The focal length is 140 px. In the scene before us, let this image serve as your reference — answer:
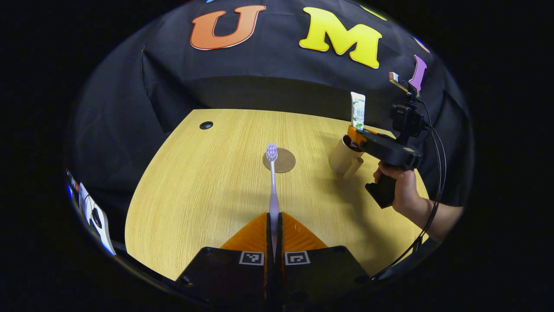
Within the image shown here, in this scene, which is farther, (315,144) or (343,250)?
(315,144)

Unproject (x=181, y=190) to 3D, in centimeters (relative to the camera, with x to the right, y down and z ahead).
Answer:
(-22.6, 8.7, 25.9)

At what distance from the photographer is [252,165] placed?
1.118 feet

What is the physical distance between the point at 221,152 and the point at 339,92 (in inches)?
20.86

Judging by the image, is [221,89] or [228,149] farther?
[221,89]

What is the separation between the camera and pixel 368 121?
0.58 meters

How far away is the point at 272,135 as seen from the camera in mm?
433

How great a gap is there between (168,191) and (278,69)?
1.883 feet

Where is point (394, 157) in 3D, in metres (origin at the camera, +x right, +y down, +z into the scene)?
(0.163, 0.000, 0.138)

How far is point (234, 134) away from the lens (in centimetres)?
41.9

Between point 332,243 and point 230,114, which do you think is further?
point 230,114

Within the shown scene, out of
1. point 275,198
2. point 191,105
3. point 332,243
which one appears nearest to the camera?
point 275,198

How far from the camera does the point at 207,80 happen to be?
43.7 centimetres

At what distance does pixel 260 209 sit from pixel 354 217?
0.22m

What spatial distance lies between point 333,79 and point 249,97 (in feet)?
1.19

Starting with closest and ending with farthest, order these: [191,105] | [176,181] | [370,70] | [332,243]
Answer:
1. [332,243]
2. [176,181]
3. [370,70]
4. [191,105]

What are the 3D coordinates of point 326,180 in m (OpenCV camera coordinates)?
(0.126, 0.066, 0.327)

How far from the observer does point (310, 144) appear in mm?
417

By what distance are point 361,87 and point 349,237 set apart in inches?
24.67

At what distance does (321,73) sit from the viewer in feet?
1.38

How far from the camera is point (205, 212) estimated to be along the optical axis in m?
0.24

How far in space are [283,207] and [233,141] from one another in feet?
0.84

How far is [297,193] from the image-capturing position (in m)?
0.30
